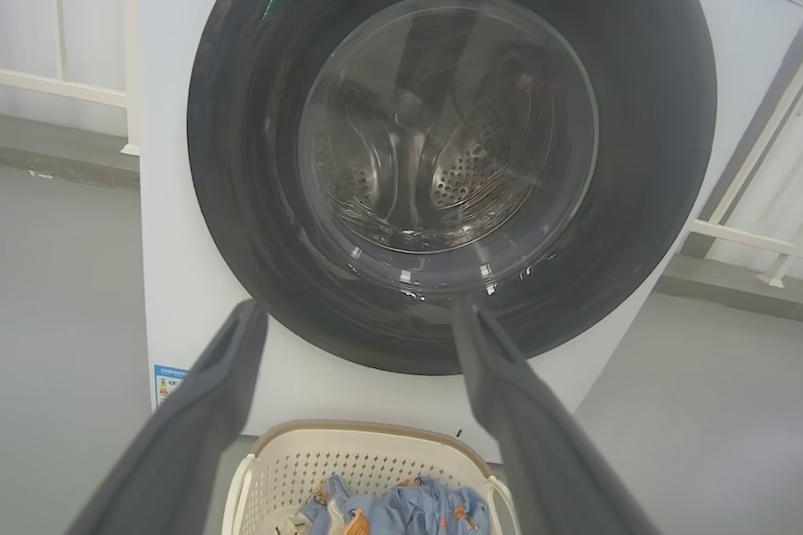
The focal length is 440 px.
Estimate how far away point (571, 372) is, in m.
0.579
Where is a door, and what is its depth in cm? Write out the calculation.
Location: (231, 144)
Endpoints: (188, 149), (711, 149)
Apparent size = 711 - 188 = 523 px
Real size: about 47.5 cm
Depth = focal length * real size / apparent size = 440 * 47.5 / 523 = 40.0 cm
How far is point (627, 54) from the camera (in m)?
0.364
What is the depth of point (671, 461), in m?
0.787
